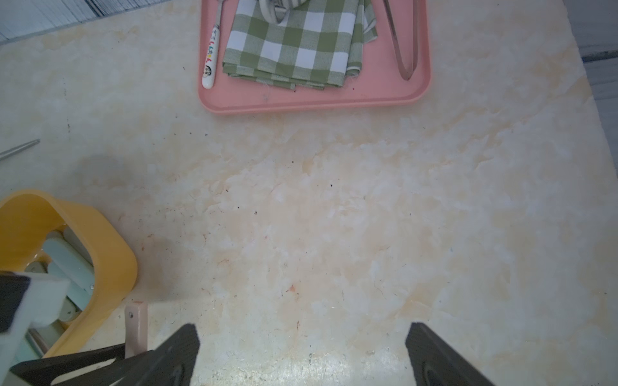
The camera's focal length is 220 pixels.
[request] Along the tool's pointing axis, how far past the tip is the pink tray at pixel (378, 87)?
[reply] 258 mm
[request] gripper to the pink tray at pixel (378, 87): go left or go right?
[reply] right
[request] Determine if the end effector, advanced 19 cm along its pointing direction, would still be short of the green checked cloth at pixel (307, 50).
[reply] yep
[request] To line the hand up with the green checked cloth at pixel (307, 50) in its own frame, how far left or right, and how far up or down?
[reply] right: 1 mm, up: 130 mm
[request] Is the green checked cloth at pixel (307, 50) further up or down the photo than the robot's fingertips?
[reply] up
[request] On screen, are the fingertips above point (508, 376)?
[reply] yep
